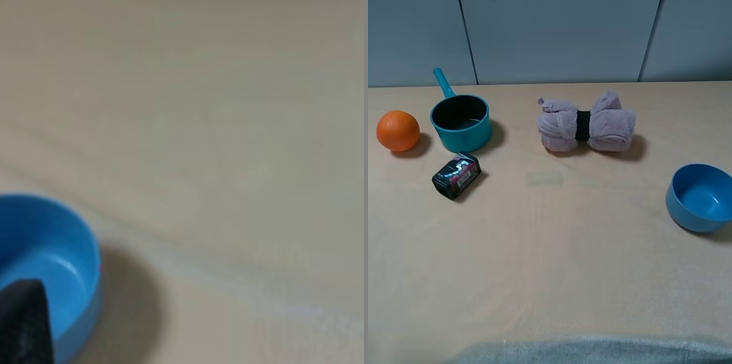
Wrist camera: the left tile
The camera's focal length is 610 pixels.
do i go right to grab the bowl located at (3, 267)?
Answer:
Nope.
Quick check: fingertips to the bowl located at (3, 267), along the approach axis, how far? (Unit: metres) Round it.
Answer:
0.26 metres.
